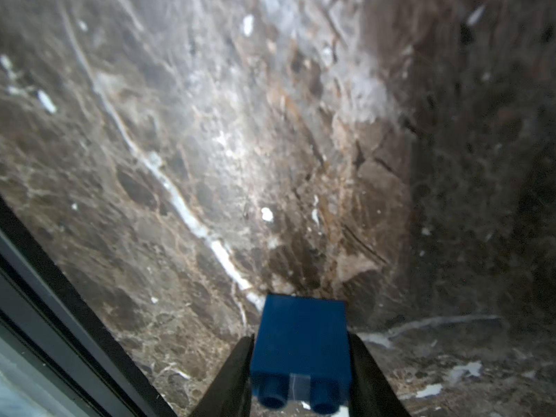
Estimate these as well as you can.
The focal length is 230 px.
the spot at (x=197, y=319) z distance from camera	11.2 centimeters
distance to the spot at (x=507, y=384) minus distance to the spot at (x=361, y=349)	2.1 centimeters
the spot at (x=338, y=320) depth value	8.6 centimeters
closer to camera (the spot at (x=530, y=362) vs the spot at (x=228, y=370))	the spot at (x=228, y=370)
